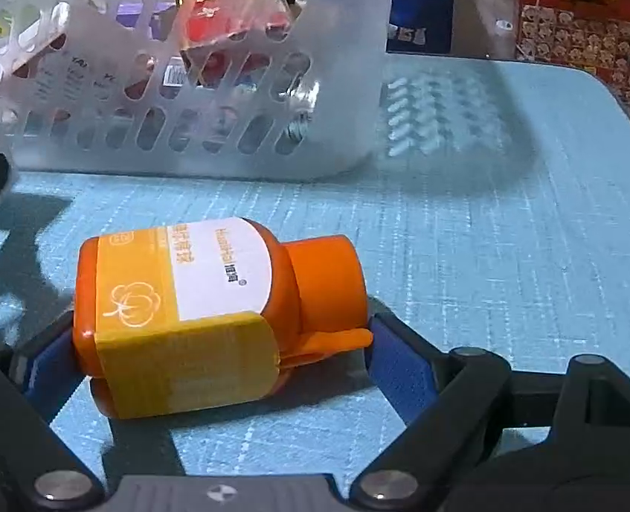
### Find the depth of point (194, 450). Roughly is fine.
14 centimeters

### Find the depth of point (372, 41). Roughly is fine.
21 centimeters

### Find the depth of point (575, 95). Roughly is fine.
32 centimeters

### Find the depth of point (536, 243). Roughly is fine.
21 centimeters

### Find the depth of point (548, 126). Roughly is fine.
29 centimeters

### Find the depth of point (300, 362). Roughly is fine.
14 centimeters

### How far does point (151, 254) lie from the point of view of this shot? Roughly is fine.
13 centimeters

